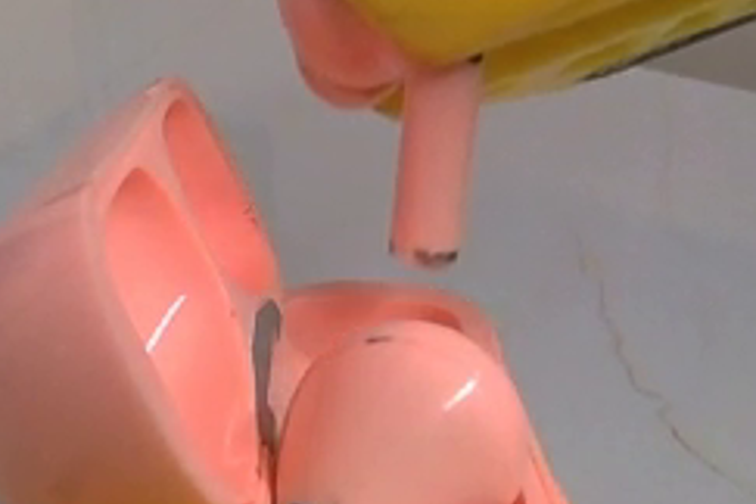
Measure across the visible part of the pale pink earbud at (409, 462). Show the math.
True size ≈ 1.5 cm
Endpoints: (275, 462), (530, 462)
Apparent size = 530 - 275 = 255 px
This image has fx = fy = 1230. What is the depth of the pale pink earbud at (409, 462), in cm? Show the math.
Depth = focal length · true size / apparent size = 1230 · 1.5 / 255 = 7.2 cm
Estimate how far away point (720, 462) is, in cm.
37.7
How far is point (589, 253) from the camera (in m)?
0.481
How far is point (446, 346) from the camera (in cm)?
7.2
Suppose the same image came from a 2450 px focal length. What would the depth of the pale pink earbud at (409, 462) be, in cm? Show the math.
Depth = focal length · true size / apparent size = 2450 · 1.5 / 255 = 14.4 cm
